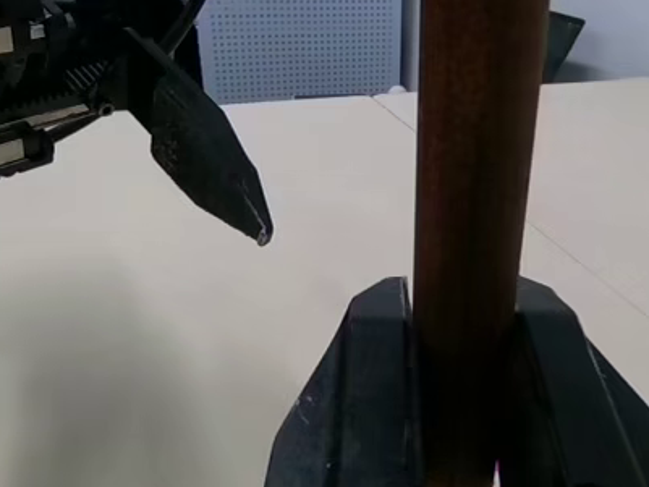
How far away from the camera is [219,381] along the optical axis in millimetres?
263

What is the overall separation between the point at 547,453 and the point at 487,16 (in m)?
0.043

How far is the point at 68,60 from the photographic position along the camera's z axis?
17.0 cm

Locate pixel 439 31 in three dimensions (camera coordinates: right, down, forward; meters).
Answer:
(0.012, -0.021, 0.063)

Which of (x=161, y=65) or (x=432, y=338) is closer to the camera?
(x=432, y=338)

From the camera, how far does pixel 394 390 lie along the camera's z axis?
0.223 feet

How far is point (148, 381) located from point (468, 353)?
0.701ft

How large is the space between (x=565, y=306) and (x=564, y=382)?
0.043ft

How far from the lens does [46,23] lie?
0.160 metres

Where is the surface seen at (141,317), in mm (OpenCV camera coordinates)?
(-83, 34, 301)

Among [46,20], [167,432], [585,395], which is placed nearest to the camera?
[585,395]

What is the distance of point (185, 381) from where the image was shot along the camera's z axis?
26.3 cm

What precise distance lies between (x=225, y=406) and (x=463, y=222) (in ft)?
0.653

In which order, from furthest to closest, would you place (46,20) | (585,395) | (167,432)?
(167,432) → (46,20) → (585,395)

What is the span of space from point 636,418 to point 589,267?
12.12 inches

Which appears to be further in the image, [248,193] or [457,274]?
[248,193]

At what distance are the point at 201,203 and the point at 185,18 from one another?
0.059 metres

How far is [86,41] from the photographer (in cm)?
16.9

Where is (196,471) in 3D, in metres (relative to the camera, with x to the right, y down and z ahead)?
(-0.043, 0.077, 0.220)

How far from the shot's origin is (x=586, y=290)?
1.072 ft

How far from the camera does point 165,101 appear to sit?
170 mm

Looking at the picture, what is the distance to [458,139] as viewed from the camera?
65 mm
